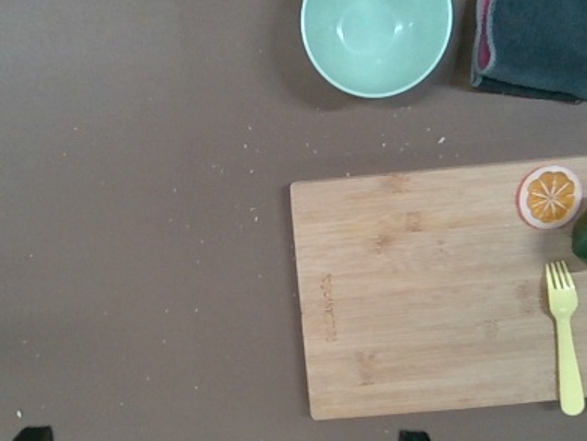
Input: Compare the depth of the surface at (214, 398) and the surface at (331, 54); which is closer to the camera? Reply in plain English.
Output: For the surface at (214, 398) versus the surface at (331, 54), closer to the camera is the surface at (331, 54).
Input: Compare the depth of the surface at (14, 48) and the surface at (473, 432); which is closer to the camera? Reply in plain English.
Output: For the surface at (14, 48) versus the surface at (473, 432), closer to the camera is the surface at (14, 48).
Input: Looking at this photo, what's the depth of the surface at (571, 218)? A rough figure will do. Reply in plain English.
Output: From where the picture was taken, the surface at (571, 218) is about 536 mm away.
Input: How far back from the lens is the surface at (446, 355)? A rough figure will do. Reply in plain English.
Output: The surface at (446, 355) has a depth from the camera of 565 mm.
